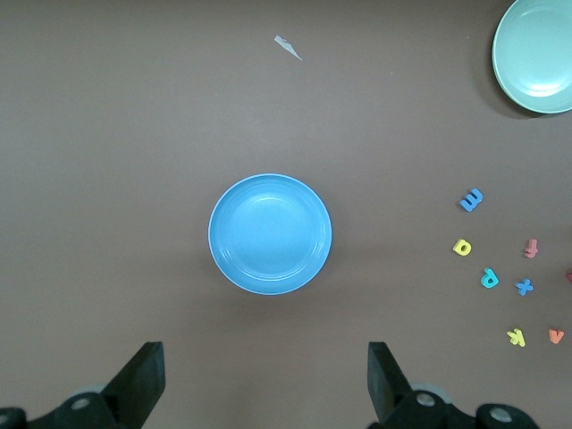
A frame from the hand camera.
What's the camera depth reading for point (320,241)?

roughly 574 mm

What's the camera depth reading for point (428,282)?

roughly 605 mm

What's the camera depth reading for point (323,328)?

roughly 606 mm

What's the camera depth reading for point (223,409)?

roughly 615 mm

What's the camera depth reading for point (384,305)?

roughly 606 mm

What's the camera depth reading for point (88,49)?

roughly 536 mm

